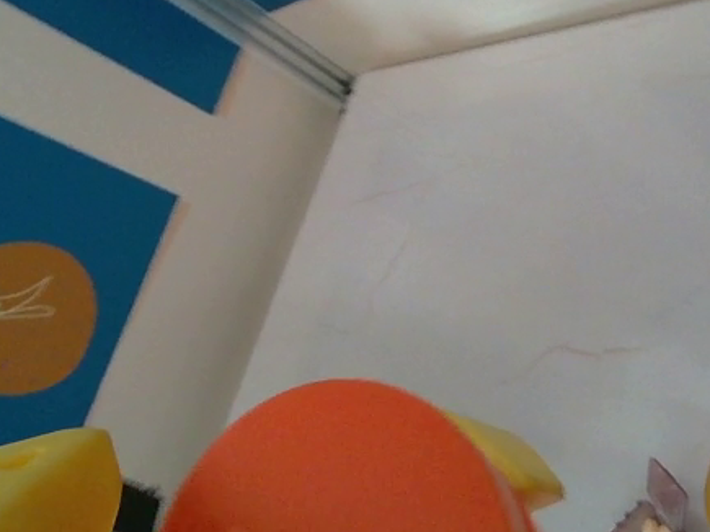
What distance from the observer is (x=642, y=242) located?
441mm

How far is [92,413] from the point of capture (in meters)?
0.749

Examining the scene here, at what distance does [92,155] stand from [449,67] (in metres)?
0.406

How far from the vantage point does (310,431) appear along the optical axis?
87 millimetres

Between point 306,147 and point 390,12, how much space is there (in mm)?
252

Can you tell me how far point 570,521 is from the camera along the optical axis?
411mm

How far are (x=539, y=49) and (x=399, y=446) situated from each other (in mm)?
582

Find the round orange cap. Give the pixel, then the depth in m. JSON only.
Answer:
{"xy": [335, 509], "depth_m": 0.080}

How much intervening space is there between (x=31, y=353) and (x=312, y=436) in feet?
2.327

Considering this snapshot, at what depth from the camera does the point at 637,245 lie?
1.453 feet

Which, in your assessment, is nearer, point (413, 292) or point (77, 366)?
point (413, 292)

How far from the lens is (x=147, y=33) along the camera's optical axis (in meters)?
0.745

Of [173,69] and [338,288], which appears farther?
[173,69]

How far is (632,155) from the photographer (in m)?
0.471

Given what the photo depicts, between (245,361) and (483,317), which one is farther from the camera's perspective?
(245,361)

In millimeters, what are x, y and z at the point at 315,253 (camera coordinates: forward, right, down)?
(758, -45, -15)

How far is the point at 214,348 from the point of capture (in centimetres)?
83.2

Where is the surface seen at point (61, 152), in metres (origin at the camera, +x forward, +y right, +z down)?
(0.706, -0.315, -0.123)
